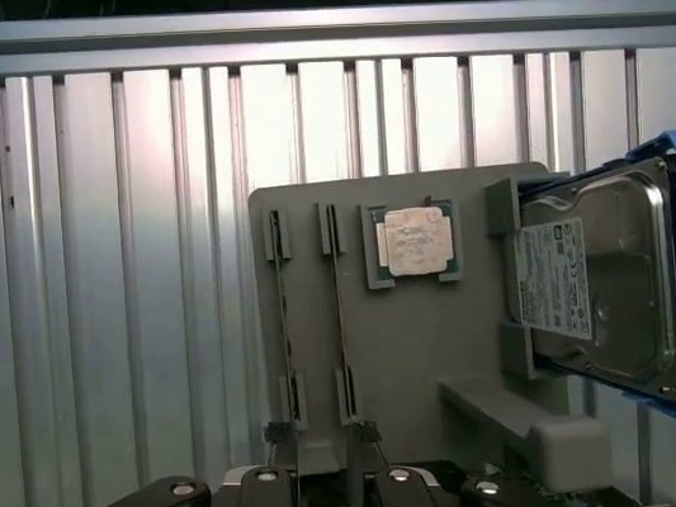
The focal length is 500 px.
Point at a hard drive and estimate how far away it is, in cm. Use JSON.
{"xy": [609, 295], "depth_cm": 23.0}
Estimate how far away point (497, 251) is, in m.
0.341
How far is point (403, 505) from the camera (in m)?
0.094
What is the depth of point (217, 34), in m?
0.340
